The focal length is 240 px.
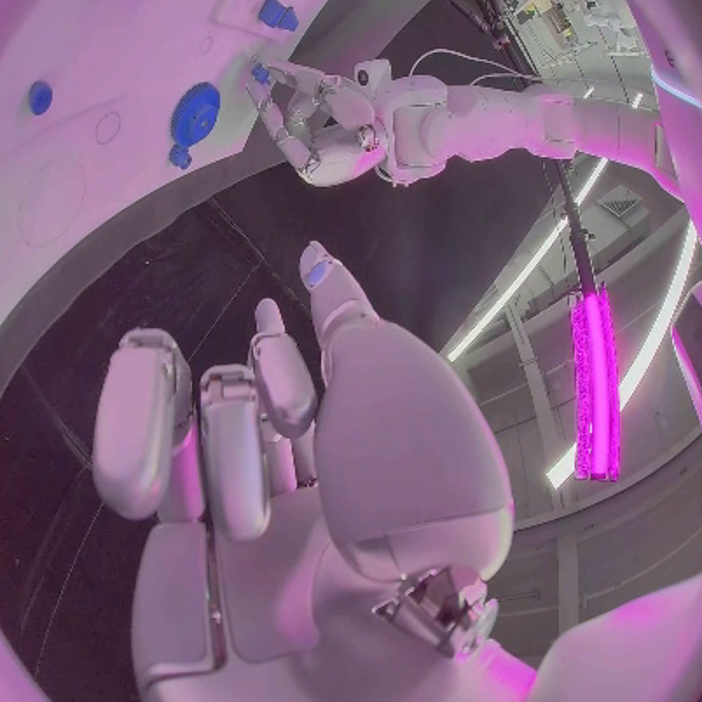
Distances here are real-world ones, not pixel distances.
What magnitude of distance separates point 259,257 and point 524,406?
2738 mm

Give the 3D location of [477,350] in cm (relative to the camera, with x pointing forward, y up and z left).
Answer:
(278.8, 0.3, -162.3)

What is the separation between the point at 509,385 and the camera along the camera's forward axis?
235.9 centimetres

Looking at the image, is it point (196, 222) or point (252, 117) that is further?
point (196, 222)

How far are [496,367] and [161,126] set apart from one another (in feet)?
10.312

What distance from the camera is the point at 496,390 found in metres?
2.477

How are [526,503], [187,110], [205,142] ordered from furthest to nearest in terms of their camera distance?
[526,503] → [205,142] → [187,110]

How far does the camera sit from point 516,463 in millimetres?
2049

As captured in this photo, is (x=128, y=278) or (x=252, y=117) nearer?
(x=252, y=117)

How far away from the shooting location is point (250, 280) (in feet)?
2.980

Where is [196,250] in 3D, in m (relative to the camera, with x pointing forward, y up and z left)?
(0.731, 0.301, 0.575)

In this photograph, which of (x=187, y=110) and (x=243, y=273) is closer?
(x=187, y=110)

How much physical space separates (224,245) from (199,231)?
4.46 inches

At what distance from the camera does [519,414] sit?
219.5 cm

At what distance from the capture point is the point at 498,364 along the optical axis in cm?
256.8

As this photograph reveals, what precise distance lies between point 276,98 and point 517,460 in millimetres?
2869

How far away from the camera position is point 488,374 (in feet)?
8.678

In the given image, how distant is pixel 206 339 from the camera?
70.5 centimetres

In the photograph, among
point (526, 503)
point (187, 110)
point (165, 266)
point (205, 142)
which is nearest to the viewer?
point (187, 110)

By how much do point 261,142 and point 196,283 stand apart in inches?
21.28

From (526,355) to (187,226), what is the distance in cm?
274.4

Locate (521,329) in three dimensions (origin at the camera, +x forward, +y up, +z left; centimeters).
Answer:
(215.8, 17.7, -182.8)

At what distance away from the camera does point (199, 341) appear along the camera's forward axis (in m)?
0.685
